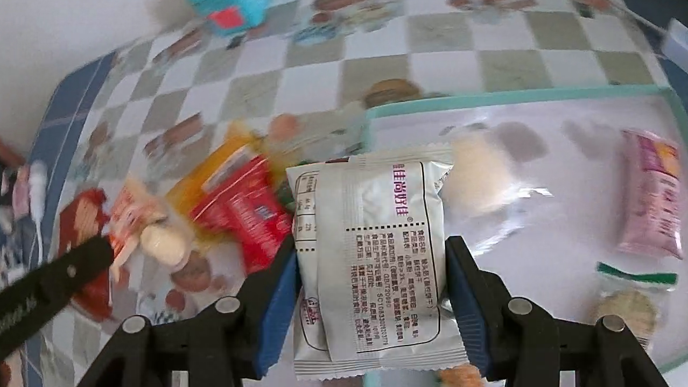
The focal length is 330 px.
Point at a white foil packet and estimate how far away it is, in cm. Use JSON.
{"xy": [371, 311], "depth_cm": 9.7}
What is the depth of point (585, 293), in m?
0.184
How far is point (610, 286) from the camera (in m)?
0.176
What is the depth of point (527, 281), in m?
0.200
